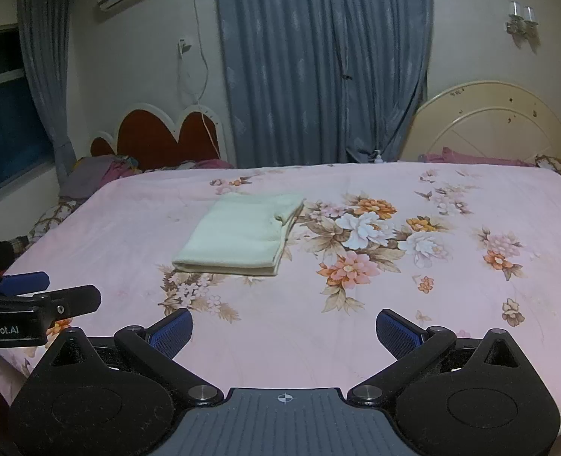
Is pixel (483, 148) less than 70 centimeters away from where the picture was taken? no
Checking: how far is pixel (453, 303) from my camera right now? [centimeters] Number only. 31.2
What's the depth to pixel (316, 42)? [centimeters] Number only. 145.6
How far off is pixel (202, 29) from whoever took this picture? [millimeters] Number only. 1559
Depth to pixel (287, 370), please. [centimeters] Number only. 27.0
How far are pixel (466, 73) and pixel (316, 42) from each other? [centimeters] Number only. 103.2
